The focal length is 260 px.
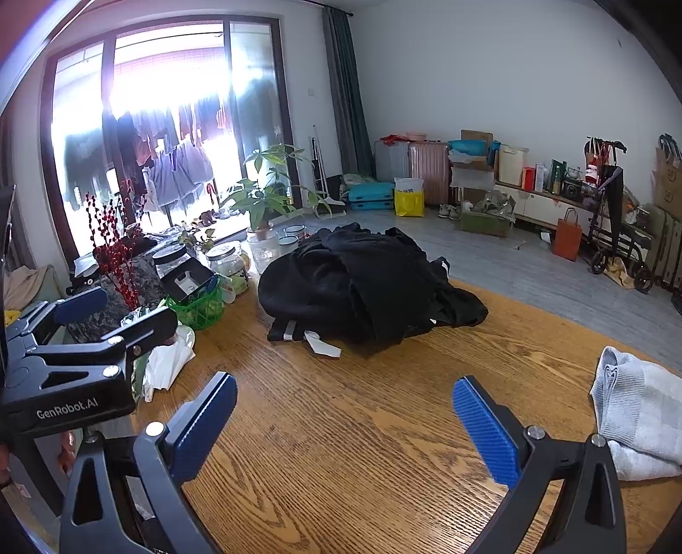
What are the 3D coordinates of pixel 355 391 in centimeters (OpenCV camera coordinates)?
(1.9, 13.5, 36.0)

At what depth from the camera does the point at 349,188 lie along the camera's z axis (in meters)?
2.583

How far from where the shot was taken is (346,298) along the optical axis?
43.6cm

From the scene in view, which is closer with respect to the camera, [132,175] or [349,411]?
[349,411]

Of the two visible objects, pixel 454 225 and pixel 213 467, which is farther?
pixel 454 225

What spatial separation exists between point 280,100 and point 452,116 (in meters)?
1.658

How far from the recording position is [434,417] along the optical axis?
30.6cm

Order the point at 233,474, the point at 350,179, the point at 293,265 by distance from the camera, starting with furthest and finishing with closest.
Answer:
the point at 350,179
the point at 293,265
the point at 233,474

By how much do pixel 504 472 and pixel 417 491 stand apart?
229mm

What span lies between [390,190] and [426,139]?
0.699 meters

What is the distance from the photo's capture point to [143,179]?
6.137 ft

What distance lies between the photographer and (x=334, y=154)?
253.3 centimetres

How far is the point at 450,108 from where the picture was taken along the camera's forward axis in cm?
189.9

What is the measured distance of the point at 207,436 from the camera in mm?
82

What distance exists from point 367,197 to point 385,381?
7.879ft

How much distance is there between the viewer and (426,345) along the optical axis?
42.1 cm

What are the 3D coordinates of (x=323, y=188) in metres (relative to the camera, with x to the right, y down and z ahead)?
(-0.194, -1.132, 2.573)

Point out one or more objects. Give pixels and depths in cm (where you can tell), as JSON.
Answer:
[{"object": "crumpled black garment", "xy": [363, 286], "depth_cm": 42.0}, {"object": "folded pale grey garment", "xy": [644, 413]}, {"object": "wooden table", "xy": [341, 425], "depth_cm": 31.6}]
